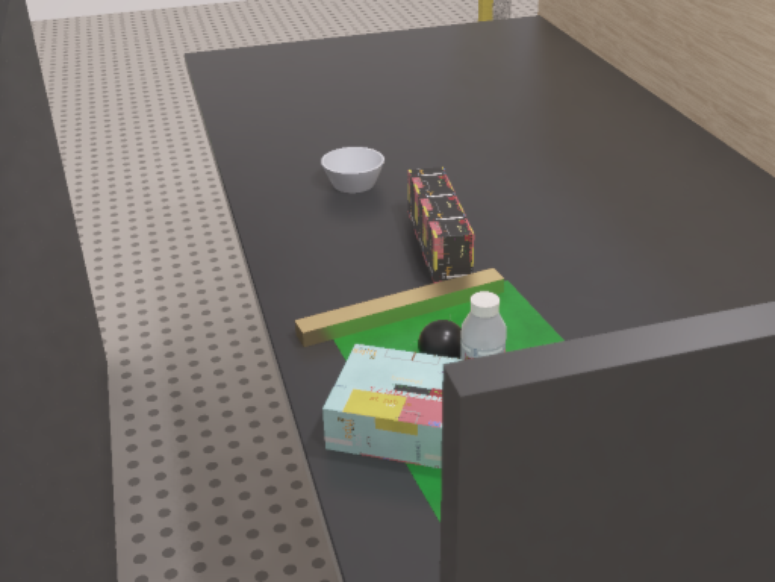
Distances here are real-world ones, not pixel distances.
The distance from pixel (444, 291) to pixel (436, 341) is 146 mm.
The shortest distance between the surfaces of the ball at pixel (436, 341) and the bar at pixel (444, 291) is 74 mm.
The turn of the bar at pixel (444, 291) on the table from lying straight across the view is 24°.
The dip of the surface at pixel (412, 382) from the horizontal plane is 0°.
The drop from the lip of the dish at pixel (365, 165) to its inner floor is 39 mm.
